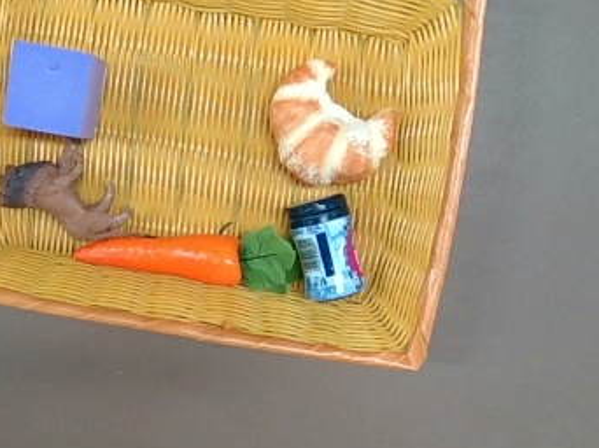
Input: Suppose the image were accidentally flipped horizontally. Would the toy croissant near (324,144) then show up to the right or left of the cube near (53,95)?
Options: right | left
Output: left
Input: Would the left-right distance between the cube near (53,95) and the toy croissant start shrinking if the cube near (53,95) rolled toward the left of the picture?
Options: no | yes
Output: no
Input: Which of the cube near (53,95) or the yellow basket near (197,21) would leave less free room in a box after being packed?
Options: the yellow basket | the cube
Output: the yellow basket
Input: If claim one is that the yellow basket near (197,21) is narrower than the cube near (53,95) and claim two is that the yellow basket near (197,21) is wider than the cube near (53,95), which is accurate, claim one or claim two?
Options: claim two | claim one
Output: claim two
